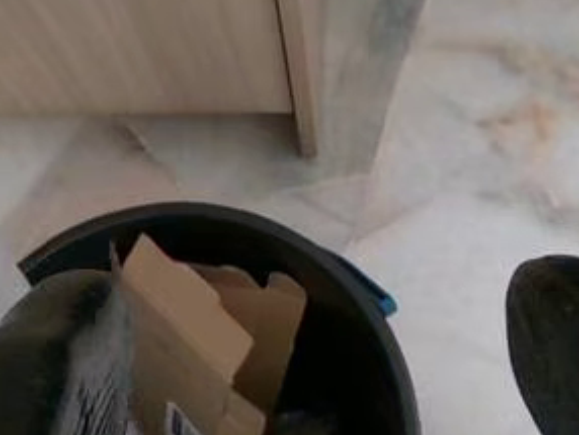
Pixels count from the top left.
Which is closer to the camera if you compare point (88, 302) and point (15, 199)?
a. point (15, 199) b. point (88, 302)
b

Which is closer to the camera if you compare point (225, 79) and the round black rubbish bin seen at (373, 363)?
a. the round black rubbish bin seen at (373, 363) b. point (225, 79)
a

Which is closer to the camera if you compare point (391, 73) and point (252, 235)?
a. point (252, 235) b. point (391, 73)
a

Which is closer to the camera if you compare point (290, 150) and the torn cardboard box seen at (191, 363)?
a. the torn cardboard box seen at (191, 363) b. point (290, 150)
a

what depth is point (401, 170) at
a. 20.4 inches b. 13.5 inches c. 30.8 inches d. 9.0 inches
c

How far is the torn cardboard box seen at (191, 363) away from the round black rubbish bin seen at (373, 363)?
a. 15.8 inches b. 30.1 inches c. 4.3 inches d. 8.3 inches
c

Measure point (88, 302) to point (401, 170), straight line.
a. 41.0 inches b. 28.1 inches
b

